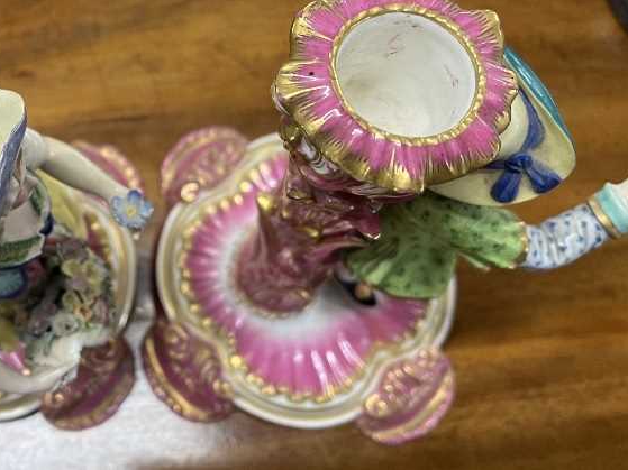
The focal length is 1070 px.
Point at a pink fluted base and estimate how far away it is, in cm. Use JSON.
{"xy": [267, 342], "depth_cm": 41.7}
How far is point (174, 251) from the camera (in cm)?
42.8
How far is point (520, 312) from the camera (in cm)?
42.6
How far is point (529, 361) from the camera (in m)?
0.420
